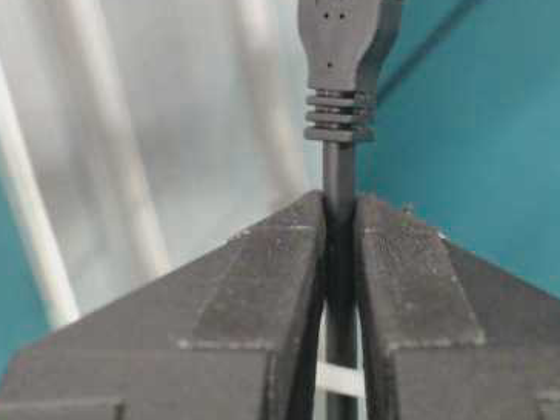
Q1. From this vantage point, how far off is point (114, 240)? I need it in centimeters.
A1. The camera is 21.2 cm from point (114, 240).

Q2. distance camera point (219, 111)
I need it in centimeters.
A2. Approximately 21.4 cm.

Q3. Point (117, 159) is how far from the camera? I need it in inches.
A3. I'd estimate 8.2 in.

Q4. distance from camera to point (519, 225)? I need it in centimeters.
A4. 26.0 cm.

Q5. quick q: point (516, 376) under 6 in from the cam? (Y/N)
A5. Y

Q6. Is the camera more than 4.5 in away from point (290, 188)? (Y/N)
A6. Y

